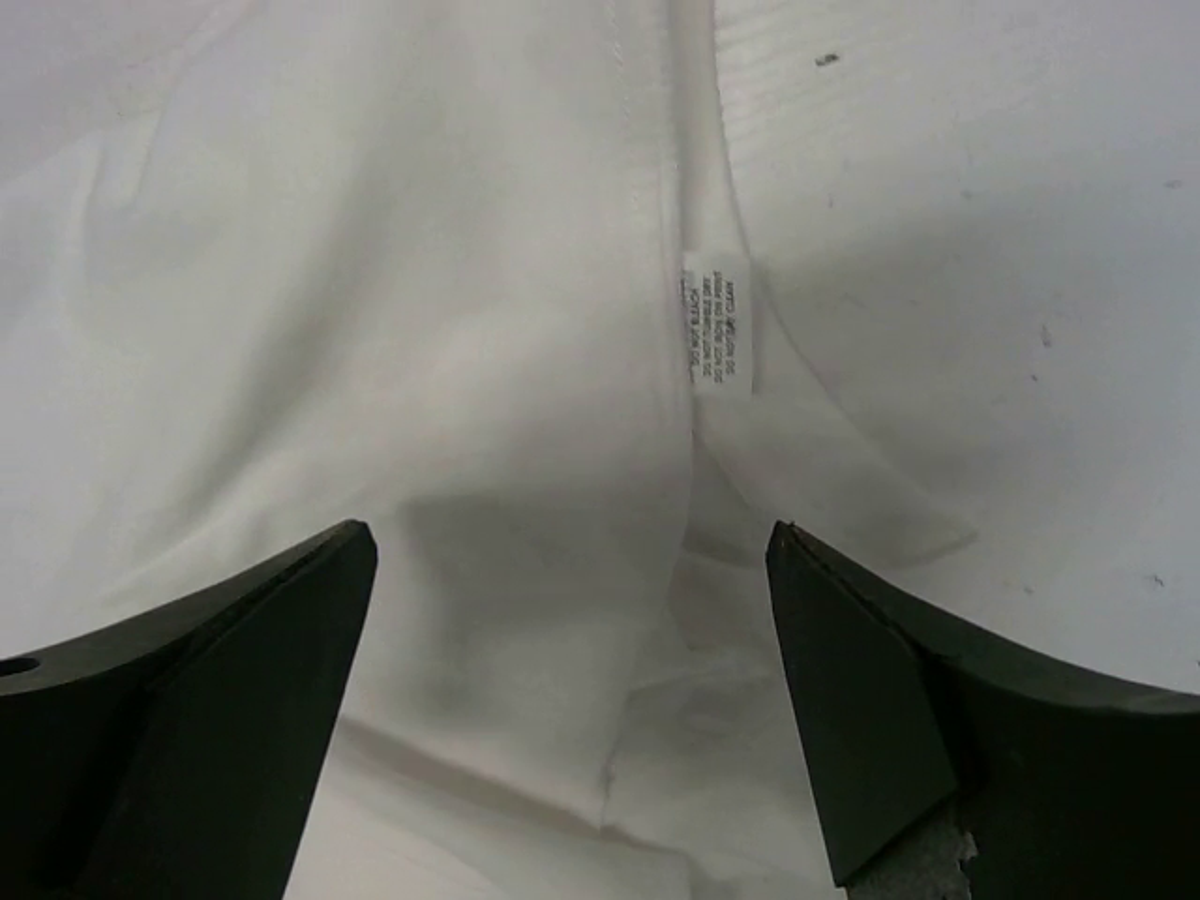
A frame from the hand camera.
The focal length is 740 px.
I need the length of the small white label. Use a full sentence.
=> The real-world length of the small white label comes to approximately 2.9 cm.
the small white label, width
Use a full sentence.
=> The small white label is roughly 1.4 cm across.
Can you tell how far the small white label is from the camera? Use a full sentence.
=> From the viewpoint of this photo, the small white label is 15.6 cm away.
